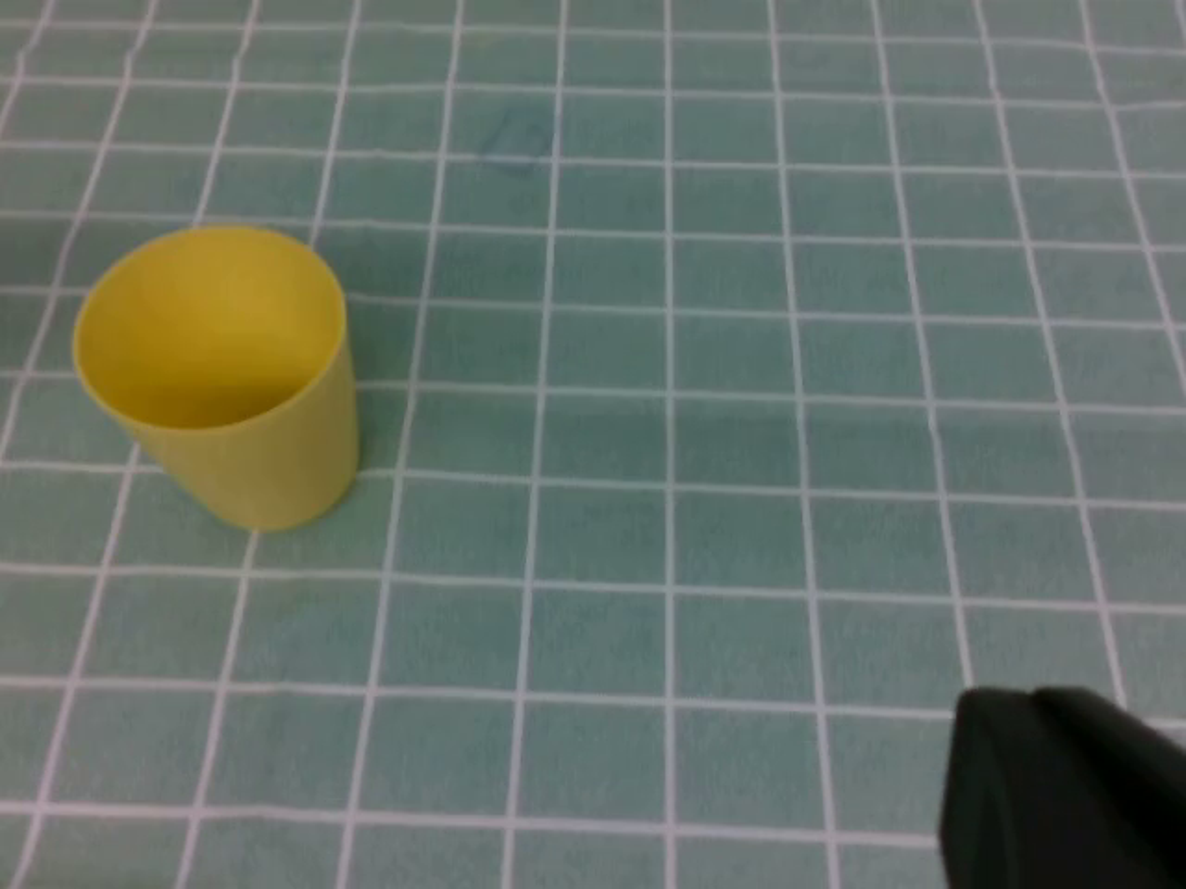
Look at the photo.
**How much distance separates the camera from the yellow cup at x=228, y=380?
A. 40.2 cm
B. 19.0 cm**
A

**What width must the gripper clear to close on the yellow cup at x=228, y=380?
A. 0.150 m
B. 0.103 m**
B

